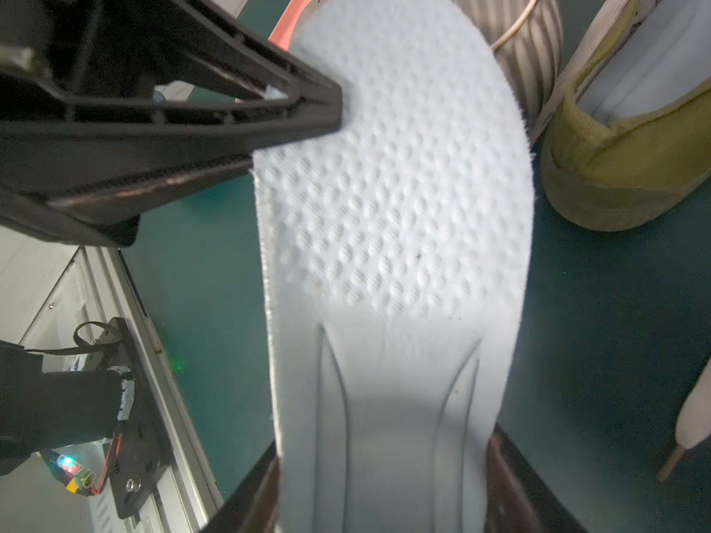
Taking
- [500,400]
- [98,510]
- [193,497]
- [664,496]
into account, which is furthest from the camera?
[98,510]

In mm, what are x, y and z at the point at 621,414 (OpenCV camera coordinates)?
(135, 70, 140)

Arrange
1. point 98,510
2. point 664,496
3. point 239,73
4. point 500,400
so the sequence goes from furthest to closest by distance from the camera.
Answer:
point 98,510 > point 664,496 > point 239,73 > point 500,400

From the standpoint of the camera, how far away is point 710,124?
0.106 m

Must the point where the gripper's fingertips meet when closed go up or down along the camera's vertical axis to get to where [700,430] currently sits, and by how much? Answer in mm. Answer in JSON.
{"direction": "down", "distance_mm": 21}

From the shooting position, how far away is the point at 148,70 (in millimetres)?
103

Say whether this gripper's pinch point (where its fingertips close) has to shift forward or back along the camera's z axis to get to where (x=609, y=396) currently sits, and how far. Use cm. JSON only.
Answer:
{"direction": "forward", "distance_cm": 4.9}

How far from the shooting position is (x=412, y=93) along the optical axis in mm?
84

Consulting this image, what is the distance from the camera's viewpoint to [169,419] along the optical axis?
30.2cm

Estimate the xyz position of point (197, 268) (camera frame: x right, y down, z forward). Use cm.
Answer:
(-17.5, 0.2, 35.1)

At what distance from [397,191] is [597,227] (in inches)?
5.45

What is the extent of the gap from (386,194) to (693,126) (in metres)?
0.134

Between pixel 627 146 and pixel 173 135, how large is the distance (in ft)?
0.543

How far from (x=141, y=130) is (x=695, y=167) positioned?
20.0 cm

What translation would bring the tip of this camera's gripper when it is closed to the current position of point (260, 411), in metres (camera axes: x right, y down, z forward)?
(-0.086, 0.062, 0.160)

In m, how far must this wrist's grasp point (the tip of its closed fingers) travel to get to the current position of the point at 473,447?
0.030

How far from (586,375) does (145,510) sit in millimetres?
373

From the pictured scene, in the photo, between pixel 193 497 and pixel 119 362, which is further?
pixel 119 362

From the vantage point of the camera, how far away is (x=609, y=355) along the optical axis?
0.148m

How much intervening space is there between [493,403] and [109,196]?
12.3cm

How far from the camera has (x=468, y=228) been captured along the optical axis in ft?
0.262

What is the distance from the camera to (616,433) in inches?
5.49

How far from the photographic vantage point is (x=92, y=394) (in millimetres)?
303

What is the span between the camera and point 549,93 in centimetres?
16.0

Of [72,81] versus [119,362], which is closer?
[72,81]

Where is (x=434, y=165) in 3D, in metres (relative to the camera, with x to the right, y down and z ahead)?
(0.022, -0.027, 0.082)
